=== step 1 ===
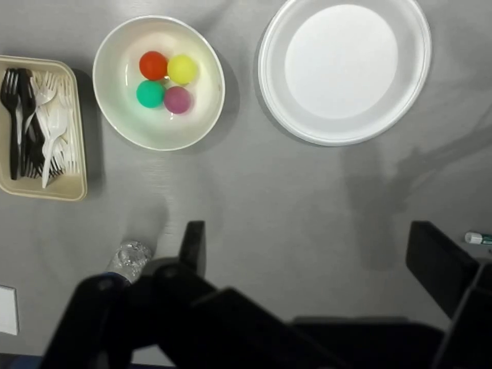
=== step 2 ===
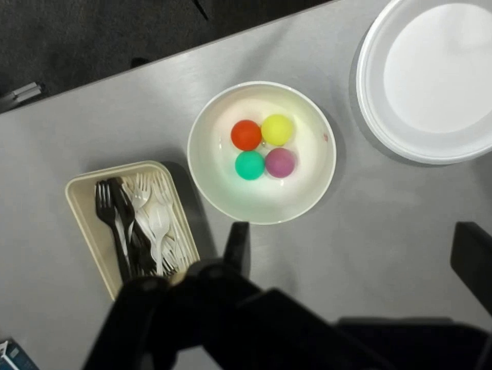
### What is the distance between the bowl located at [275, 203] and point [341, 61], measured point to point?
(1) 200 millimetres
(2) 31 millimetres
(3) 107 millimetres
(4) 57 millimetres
1

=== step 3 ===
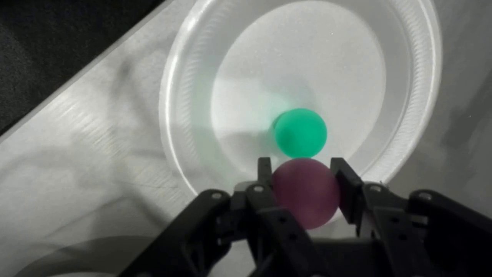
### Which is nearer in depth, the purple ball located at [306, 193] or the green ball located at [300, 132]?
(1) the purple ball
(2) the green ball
1

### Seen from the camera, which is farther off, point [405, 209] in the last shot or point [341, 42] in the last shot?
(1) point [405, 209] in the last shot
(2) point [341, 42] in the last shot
2

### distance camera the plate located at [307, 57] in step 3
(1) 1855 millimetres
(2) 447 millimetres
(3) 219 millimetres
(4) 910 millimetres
3

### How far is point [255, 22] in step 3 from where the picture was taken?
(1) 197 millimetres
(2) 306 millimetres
1

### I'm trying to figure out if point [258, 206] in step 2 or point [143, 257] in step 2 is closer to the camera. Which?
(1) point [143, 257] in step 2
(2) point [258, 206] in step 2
2

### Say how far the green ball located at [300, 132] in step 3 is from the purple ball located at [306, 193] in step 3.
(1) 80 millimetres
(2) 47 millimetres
1

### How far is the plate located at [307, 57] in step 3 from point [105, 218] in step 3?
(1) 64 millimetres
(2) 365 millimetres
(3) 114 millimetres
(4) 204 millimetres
4

